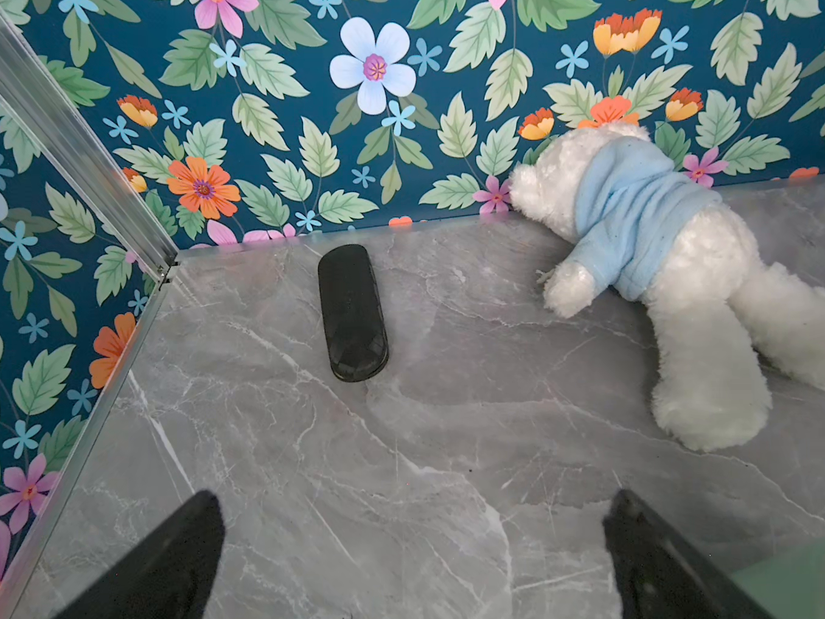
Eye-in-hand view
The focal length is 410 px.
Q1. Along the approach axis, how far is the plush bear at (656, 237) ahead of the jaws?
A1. 251 mm

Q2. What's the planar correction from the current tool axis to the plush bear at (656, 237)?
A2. 194 mm to the right, 34 mm down

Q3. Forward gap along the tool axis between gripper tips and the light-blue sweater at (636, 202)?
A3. 279 mm

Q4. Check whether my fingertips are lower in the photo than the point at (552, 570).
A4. no

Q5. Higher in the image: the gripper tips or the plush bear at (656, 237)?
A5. the plush bear at (656, 237)

